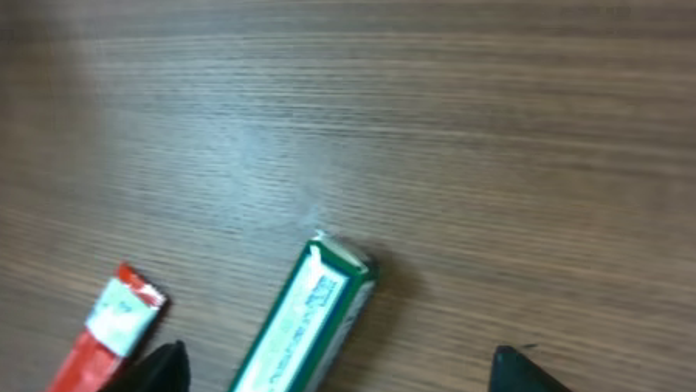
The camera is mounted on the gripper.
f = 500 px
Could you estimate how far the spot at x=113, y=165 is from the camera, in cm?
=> about 25.6 cm
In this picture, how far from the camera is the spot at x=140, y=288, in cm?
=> about 23.5 cm
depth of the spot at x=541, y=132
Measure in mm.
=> about 196 mm
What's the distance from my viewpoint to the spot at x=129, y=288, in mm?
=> about 237 mm
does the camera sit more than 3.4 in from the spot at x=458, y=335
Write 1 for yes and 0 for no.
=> 1
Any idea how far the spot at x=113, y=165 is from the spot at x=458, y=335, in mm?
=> about 187 mm
